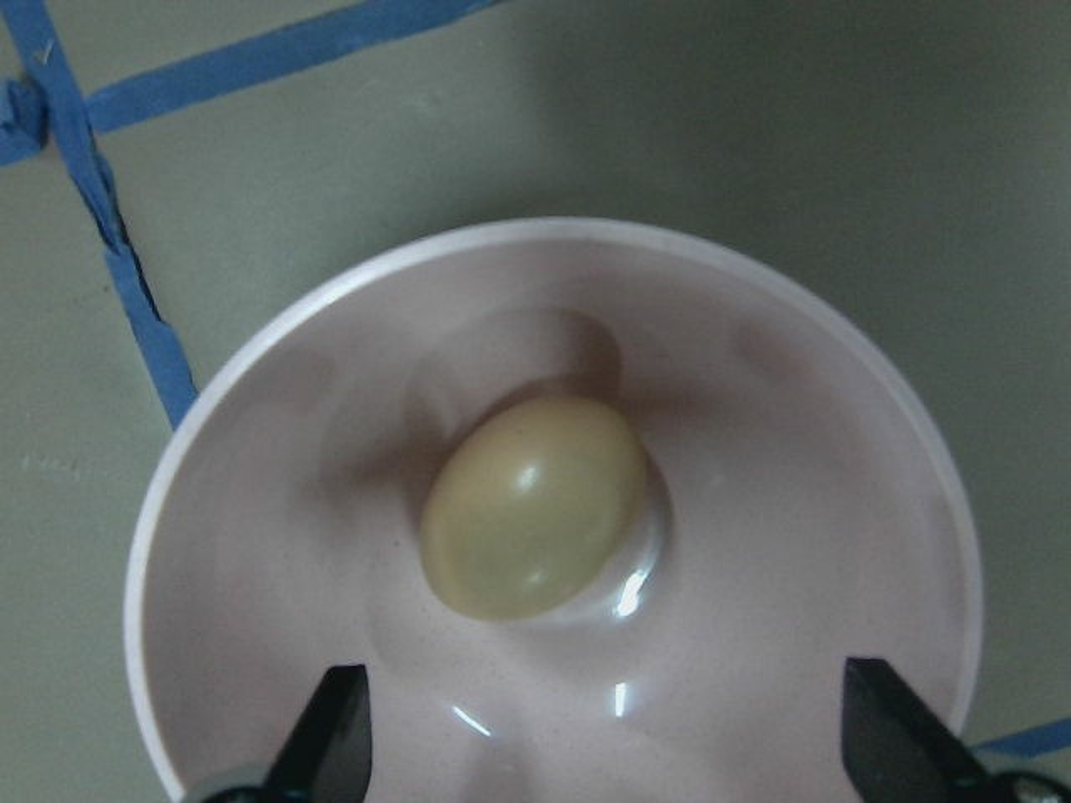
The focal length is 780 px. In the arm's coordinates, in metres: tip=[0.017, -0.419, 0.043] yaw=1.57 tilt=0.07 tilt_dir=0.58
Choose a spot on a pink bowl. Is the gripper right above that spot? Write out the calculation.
Pink bowl: pixel (250, 437)
Going straight down, the gripper lands at: (583, 600)
Gap right in the picture: about -0.065 m
Gap up in the picture: about 0.055 m
Picture right, in the arm's axes = (cos(yaw), sin(yaw)) = (cos(1.57), sin(1.57)) = (0.001, 1.000)
Picture up, in the arm's axes = (-sin(yaw), cos(yaw)) = (-1.000, 0.001)
Move = gap right * picture right + gap up * picture up = -0.065 * (0.001, 1.000) + 0.055 * (-1.000, 0.001) = (-0.055, -0.065) m
Goal = tip + move = (0.017, -0.419) + (-0.055, -0.065) = (-0.038, -0.484) m
Length of the move = sqrt((-0.055)^2 + (-0.065)^2) = 0.085 m
Lined up (within 0.02 m)? 0.085 >= 0.02, so no
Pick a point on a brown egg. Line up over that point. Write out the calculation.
Brown egg: pixel (532, 507)
Going straight down, the gripper lands at: (583, 600)
Gap right in the picture: about -0.013 m
Gap up in the picture: about 0.035 m
Picture right, in the arm's axes = (cos(yaw), sin(yaw)) = (cos(1.57), sin(1.57)) = (0.001, 1.000)
Picture up, in the arm's axes = (-sin(yaw), cos(yaw)) = (-1.000, 0.001)
Move = gap right * picture right + gap up * picture up = -0.013 * (0.001, 1.000) + 0.035 * (-1.000, 0.001) = (-0.035, -0.013) m
Goal = tip + move = (0.017, -0.419) + (-0.035, -0.013) = (-0.018, -0.432) m
Length of the move = sqrt((-0.035)^2 + (-0.013)^2) = 0.037 m
Lined up before the move (within 0.02 m)? 0.037 >= 0.02, so no
